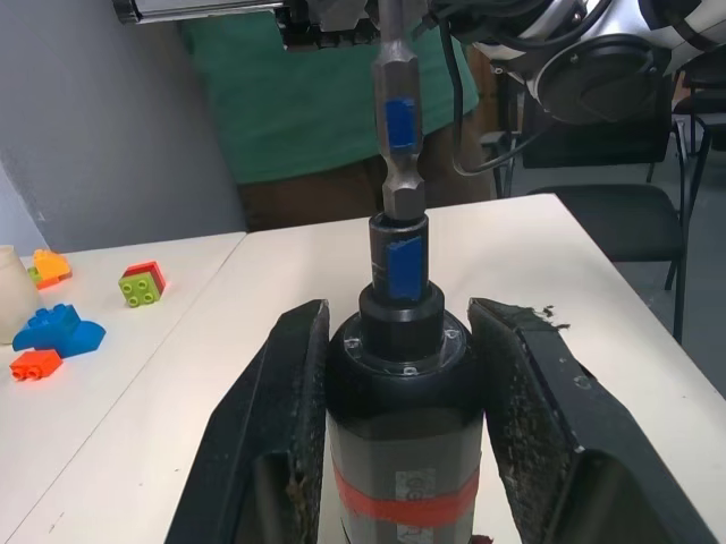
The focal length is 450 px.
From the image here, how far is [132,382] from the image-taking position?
36.1 centimetres

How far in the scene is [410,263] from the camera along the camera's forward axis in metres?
0.074

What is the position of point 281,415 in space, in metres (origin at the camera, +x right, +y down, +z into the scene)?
(-0.011, 0.019, 0.062)

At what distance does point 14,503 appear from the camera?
0.272 meters

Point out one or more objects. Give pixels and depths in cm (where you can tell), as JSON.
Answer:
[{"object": "green shirt", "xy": [284, 125], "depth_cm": 62.1}, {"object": "red band", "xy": [404, 512]}, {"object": "blue-taped chuck", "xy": [399, 255], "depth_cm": 7.4}]

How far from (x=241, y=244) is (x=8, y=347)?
270 millimetres

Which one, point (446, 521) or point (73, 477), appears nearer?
point (446, 521)

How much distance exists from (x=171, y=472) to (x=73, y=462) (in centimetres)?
7.8

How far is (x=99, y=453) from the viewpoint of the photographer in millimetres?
296

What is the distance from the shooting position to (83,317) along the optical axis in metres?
0.479

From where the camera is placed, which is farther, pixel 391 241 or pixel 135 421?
pixel 135 421

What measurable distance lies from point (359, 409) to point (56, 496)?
0.292m

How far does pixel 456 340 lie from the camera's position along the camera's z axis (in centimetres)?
8.4

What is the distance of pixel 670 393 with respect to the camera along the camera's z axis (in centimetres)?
26.3

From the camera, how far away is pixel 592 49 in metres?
0.241

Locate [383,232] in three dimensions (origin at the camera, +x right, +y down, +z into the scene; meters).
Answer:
(0.003, -0.007, 0.073)

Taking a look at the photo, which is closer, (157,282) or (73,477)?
(73,477)

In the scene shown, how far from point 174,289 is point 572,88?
430mm
